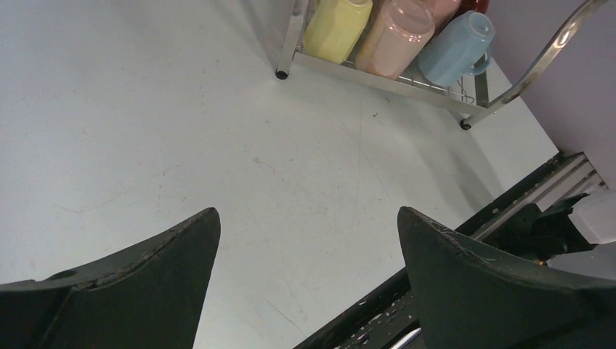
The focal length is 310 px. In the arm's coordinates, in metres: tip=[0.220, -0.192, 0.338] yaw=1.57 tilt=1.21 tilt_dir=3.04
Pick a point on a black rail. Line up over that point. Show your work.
Black rail: at (370, 307)
Where the gripper would land: (251, 257)
Offset right in the picture ≈ 0.185 m
Offset up in the picture ≈ -0.074 m
Picture right, in the arm's axes = (cos(yaw), sin(yaw)) = (cos(1.57), sin(1.57)) = (0.001, 1.000)
Picture up, in the arm's axes = (-sin(yaw), cos(yaw)) = (-1.000, 0.001)
Move = offset right · picture right + offset up · picture up = 0.185 · (0.001, 1.000) + (-0.074) · (-1.000, 0.001) = (0.074, 0.185) m
Target = tip + move = (0.220, -0.192) + (0.074, 0.185) = (0.294, -0.007) m
Length of the move = √(0.074² + 0.185²) = 0.199 m
Lined up before the move (within 0.02 m)? 0.199 ≥ 0.02, so no
